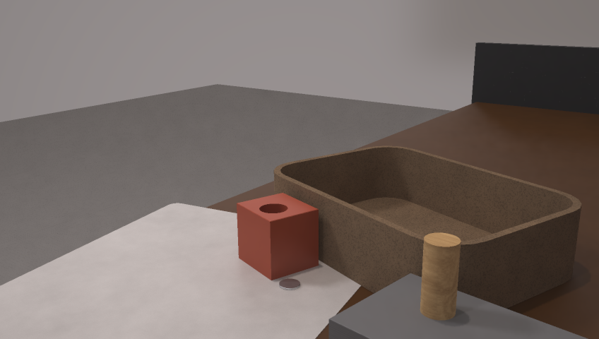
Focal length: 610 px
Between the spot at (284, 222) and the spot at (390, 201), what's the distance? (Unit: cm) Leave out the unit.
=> 24
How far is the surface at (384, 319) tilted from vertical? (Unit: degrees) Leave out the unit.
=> 90
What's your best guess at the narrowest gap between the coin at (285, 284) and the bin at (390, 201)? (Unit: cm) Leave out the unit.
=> 4
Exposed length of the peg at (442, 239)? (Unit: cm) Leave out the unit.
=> 5
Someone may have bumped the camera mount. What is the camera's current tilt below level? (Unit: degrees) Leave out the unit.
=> 16
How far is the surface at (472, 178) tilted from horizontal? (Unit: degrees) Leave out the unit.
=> 90
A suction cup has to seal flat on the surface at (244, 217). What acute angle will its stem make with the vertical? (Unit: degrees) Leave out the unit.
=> 90
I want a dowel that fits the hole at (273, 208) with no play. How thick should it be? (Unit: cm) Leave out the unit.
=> 3
